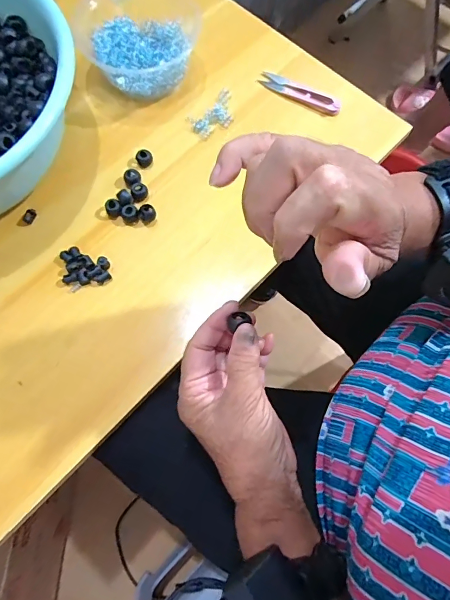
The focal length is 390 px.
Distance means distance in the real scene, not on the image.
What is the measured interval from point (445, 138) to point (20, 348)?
44.10 inches

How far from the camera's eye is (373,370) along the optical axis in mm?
311

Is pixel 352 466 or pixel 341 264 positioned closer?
pixel 341 264

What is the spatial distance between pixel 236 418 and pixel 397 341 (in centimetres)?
15.4

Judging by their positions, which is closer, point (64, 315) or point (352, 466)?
point (352, 466)

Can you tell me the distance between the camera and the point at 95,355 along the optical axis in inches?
14.71

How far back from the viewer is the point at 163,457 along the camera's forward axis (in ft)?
1.215

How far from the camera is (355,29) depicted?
3.614 feet

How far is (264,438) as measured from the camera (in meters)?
0.248

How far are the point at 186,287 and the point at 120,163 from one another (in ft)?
0.521

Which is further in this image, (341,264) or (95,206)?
(95,206)

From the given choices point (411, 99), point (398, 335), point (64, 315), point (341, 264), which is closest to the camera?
point (341, 264)

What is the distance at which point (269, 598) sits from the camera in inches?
7.40

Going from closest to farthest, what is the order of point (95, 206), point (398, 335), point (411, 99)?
point (398, 335)
point (95, 206)
point (411, 99)

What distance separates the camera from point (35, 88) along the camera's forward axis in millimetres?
365

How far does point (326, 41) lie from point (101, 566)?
1419mm

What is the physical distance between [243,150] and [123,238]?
0.744 feet

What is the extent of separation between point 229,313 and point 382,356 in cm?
13.7

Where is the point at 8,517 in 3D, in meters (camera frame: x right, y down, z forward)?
(-0.178, 0.179, 0.324)

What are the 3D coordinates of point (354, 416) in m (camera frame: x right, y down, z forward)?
(0.101, 0.091, 0.296)

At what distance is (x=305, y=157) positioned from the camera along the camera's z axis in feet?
0.575

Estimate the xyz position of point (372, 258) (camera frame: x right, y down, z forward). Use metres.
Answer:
(0.080, -0.022, 0.208)

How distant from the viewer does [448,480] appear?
17.8cm
